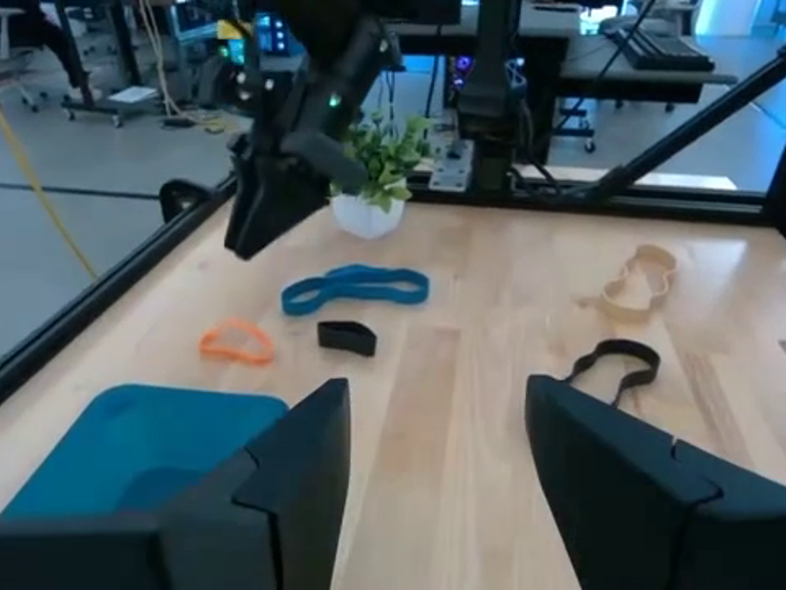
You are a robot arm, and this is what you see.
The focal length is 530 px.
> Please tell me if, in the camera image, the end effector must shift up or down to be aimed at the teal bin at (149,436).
Down
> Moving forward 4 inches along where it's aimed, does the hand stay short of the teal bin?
Yes
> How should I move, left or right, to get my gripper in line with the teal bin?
Left
